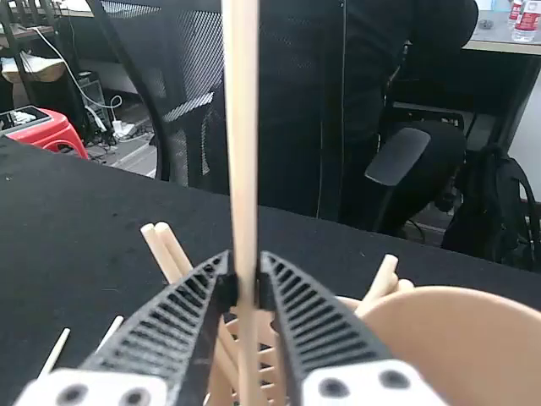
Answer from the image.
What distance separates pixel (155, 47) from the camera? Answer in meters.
0.601 m
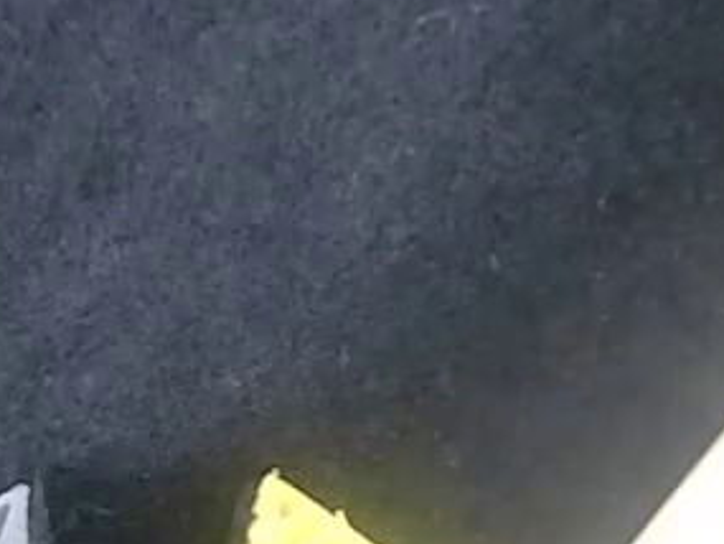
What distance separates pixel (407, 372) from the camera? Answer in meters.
0.121 m
